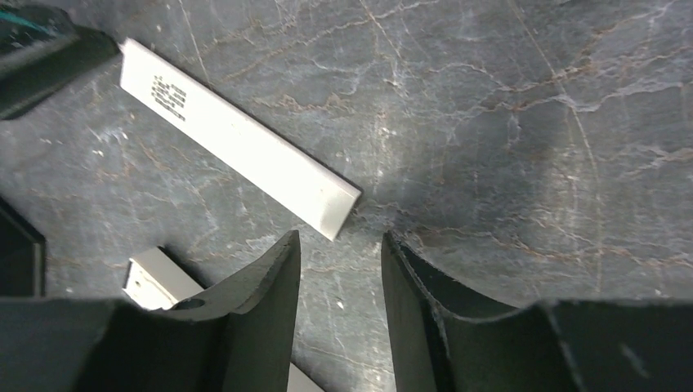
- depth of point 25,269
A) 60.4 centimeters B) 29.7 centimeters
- B
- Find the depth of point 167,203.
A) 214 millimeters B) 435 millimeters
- A
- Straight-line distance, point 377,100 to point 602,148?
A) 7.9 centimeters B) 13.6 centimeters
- A
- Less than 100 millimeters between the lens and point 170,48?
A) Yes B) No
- B
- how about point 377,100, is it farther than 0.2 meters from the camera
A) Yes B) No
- B
